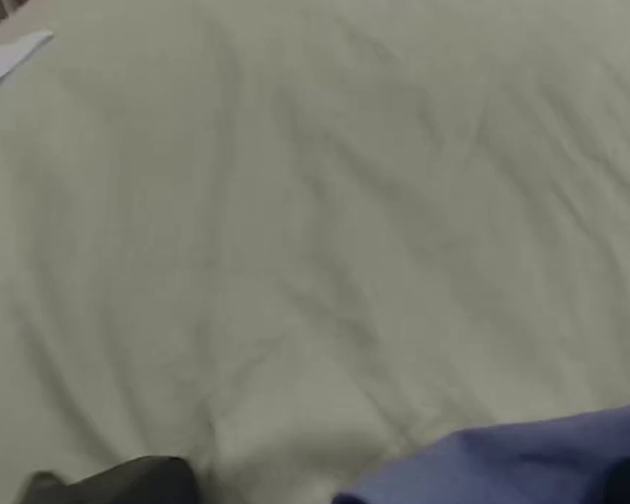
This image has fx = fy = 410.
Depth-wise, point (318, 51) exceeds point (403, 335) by 3.9in.
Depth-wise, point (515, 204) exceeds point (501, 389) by 1.3in.
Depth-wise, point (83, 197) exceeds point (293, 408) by 2.4in.
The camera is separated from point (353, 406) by 3.7in.
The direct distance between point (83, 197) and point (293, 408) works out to 5.0in.
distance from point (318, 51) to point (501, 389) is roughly 7.3in
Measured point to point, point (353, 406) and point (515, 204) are 3.3in apart.
